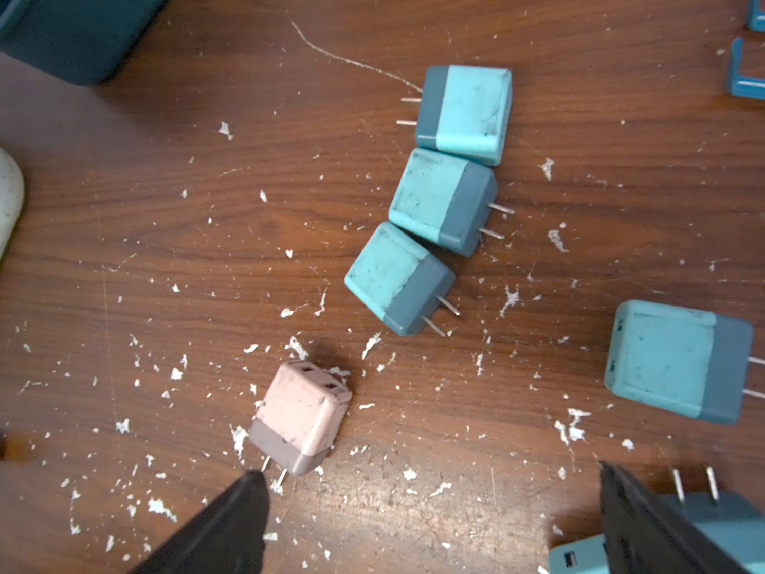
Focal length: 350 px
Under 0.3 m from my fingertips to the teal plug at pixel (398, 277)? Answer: yes
